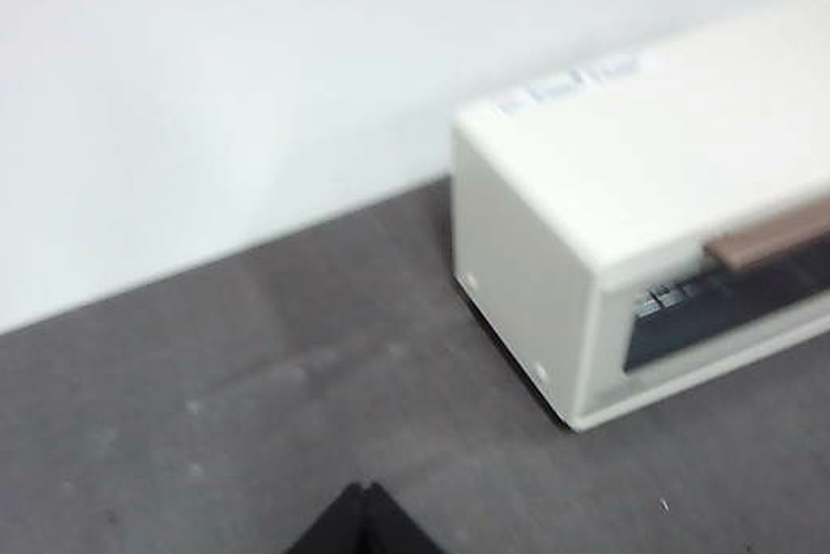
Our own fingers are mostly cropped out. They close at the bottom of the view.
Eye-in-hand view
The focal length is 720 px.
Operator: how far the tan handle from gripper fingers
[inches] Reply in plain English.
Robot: The straight-line distance between the gripper tips and the tan handle is 17.0 inches.
